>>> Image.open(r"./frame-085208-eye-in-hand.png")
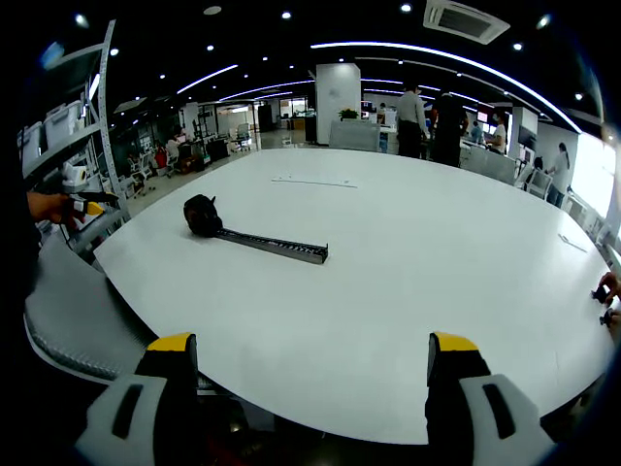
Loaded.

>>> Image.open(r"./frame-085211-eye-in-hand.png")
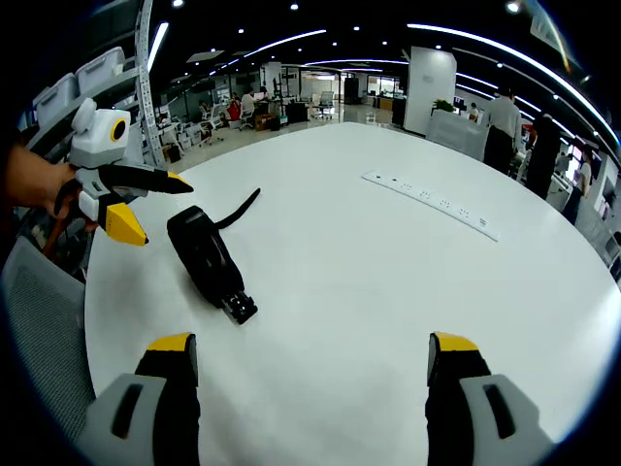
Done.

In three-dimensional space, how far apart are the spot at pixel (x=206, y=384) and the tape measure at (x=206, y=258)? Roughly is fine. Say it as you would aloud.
twelve centimetres

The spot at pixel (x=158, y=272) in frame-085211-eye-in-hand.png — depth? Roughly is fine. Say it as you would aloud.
twenty-two centimetres

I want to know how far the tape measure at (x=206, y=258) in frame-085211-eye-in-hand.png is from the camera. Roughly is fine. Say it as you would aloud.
seventeen centimetres

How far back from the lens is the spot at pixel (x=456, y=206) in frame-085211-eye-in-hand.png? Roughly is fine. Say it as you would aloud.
thirty-three centimetres

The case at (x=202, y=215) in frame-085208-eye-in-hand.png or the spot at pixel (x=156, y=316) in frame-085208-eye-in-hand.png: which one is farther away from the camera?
the case at (x=202, y=215) in frame-085208-eye-in-hand.png

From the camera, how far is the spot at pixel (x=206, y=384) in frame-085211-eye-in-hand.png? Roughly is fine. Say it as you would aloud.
twelve centimetres

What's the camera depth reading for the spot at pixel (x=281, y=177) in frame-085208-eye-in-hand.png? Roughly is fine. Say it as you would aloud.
seventy-two centimetres

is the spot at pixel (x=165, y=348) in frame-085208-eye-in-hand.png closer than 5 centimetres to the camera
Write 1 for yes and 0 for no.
0

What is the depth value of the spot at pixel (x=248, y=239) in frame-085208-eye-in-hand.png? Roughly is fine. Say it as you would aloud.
thirty-seven centimetres

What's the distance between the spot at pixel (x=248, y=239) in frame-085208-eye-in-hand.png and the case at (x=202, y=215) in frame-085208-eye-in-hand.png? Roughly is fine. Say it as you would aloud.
twelve centimetres

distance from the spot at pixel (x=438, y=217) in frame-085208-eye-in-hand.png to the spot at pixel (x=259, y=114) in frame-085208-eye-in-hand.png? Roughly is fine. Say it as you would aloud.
six hundred forty-nine centimetres

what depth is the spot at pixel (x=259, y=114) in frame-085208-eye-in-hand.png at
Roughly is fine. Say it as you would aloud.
five hundred twenty-nine centimetres

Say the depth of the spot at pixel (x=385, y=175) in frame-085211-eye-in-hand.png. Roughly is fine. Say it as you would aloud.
forty-two centimetres

